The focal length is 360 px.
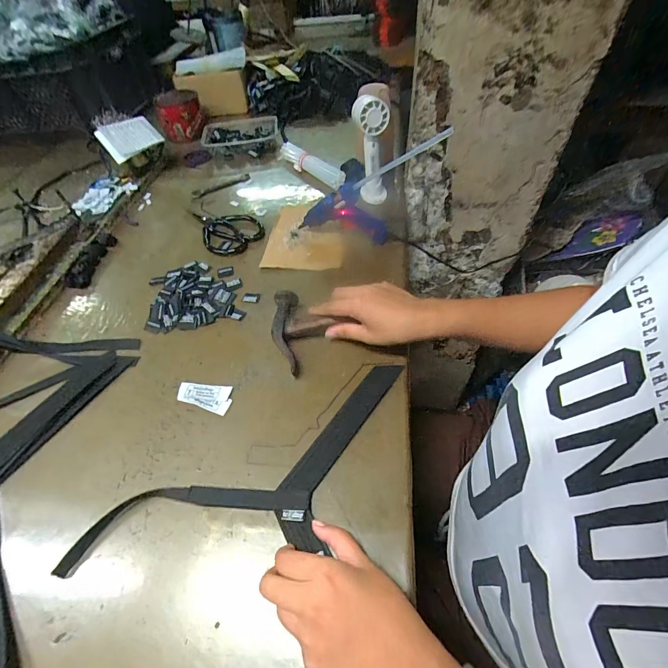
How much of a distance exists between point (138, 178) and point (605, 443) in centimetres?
88.3

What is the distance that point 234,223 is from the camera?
649 mm

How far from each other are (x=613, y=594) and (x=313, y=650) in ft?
0.599

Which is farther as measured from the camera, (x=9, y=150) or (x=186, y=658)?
(x=9, y=150)

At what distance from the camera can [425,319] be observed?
15.69 inches

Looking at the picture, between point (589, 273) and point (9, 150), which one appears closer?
point (589, 273)

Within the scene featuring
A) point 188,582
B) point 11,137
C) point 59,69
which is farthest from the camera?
point 11,137

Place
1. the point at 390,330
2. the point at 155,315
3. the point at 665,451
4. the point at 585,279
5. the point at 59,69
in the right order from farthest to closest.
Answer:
the point at 59,69
the point at 585,279
the point at 155,315
the point at 390,330
the point at 665,451

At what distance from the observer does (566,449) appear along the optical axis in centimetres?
22.8

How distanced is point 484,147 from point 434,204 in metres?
0.120

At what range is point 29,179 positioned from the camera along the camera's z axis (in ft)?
3.657

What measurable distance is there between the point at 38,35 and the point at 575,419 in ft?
3.956

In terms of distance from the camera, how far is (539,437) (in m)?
0.248

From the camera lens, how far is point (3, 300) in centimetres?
51.1

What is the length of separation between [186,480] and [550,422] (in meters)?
0.336

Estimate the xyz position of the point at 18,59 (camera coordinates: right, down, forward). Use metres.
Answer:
(-0.732, -0.636, 0.830)

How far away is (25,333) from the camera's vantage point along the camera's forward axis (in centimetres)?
51.0

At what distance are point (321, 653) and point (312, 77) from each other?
114.0cm

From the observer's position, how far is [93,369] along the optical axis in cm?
46.3

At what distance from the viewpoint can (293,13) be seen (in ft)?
4.569

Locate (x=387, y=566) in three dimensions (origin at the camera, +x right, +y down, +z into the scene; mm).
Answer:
(46, 199, 306)

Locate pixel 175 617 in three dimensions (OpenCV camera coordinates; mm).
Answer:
(-132, 236, 298)

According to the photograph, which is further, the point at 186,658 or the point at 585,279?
the point at 585,279
